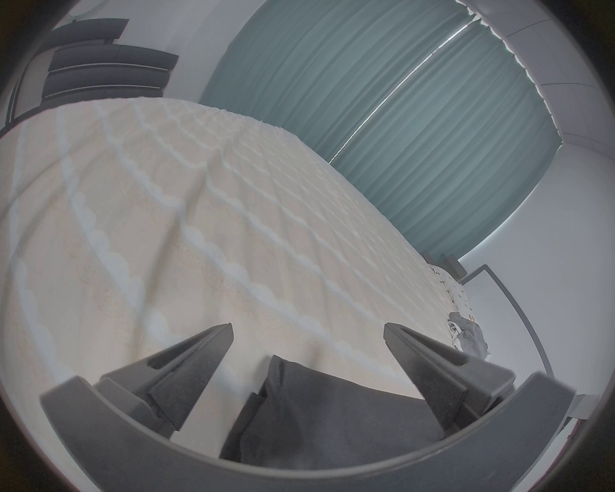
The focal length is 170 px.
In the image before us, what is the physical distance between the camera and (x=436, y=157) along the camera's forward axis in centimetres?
108.1

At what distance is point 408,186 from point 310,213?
4.485 ft

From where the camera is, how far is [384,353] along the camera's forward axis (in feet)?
0.653

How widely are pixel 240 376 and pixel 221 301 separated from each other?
2.30 inches

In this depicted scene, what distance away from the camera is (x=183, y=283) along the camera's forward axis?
10.7 cm

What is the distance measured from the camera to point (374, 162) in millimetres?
1247

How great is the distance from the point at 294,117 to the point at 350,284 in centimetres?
153.4

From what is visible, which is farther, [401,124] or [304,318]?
[401,124]

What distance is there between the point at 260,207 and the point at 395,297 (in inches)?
13.18

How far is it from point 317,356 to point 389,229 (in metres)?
0.895

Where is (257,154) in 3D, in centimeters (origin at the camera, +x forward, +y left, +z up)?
(36.5, 12.2, 22.5)

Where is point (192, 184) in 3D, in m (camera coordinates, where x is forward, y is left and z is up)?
(0.159, 0.130, 0.070)

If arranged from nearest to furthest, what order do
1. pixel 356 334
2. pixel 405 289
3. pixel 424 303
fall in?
pixel 356 334 → pixel 405 289 → pixel 424 303

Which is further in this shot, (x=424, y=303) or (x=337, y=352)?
(x=424, y=303)

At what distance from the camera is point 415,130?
1034 millimetres

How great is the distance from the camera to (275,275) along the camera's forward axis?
0.171 meters

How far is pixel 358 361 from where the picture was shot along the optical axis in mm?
164

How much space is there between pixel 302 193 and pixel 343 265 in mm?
188

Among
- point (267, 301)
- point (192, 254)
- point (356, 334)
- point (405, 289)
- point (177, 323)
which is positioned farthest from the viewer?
point (405, 289)

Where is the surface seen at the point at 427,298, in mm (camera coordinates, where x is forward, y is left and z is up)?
(542, -467, -199)

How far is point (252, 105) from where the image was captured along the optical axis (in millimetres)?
1235

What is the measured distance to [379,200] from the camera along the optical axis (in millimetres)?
1385

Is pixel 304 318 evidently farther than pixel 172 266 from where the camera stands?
Yes
